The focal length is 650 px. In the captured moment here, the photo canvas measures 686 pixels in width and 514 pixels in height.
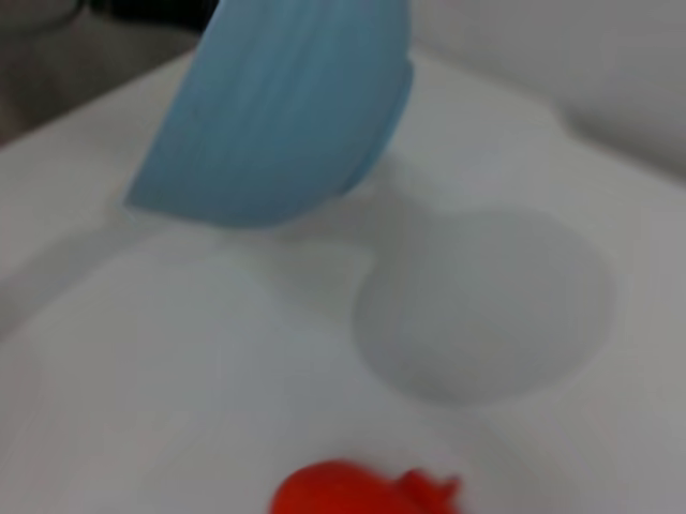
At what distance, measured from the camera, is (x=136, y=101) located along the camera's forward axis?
2.078 ft

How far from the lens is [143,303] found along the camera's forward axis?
0.435 m

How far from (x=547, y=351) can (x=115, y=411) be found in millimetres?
245

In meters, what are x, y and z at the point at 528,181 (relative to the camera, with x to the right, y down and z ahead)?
(0.121, -0.052, 0.440)

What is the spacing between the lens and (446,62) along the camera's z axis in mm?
570

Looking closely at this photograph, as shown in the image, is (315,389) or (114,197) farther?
(114,197)

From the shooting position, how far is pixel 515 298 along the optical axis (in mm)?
373

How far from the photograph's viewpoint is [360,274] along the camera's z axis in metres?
0.410

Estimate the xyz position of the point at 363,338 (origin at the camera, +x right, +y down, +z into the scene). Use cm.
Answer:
(0.8, 4.6, 37.4)

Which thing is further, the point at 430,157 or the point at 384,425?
the point at 430,157

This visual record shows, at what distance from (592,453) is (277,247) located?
0.237 meters

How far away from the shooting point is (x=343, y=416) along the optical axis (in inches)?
13.45

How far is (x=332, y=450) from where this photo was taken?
0.329m

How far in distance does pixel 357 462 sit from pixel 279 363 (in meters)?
0.080

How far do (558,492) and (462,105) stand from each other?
32.2 cm

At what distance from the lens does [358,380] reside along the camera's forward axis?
0.355 m

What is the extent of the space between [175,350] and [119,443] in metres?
0.063

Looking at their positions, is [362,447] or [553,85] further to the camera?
[553,85]

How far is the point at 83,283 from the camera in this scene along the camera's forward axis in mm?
464

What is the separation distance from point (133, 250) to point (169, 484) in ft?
0.645

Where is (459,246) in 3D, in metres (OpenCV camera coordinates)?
(0.069, -0.007, 0.410)
